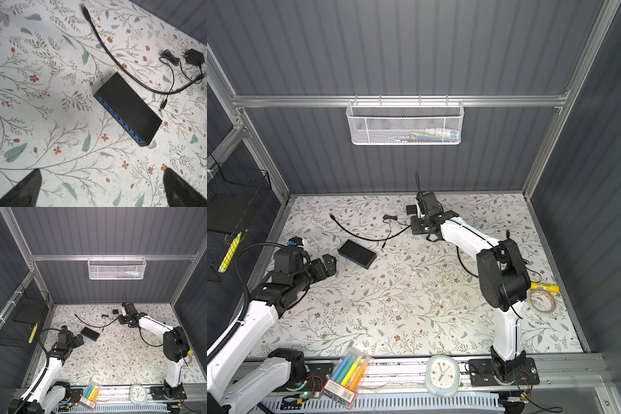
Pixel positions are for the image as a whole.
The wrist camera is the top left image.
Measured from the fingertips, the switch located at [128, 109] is 16.5 cm away.
